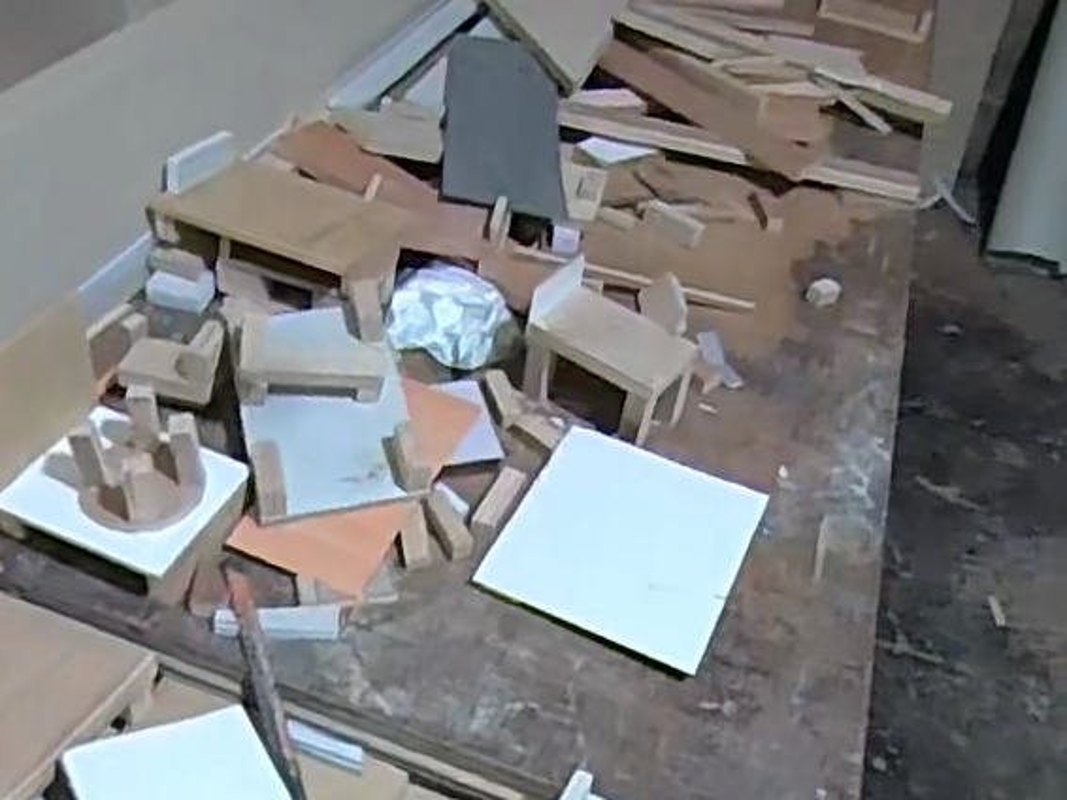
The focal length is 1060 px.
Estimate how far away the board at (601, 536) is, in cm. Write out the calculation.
Edge pixels: (522, 496), (733, 586)
Real size ≈ 16.0 cm
Size in the image = sqrt((733 - 522)^2 + (586 - 496)^2) = 229 px
Depth = focal length * real size / size in the image = 1060 * 16.0 / 229 = 74.1 cm
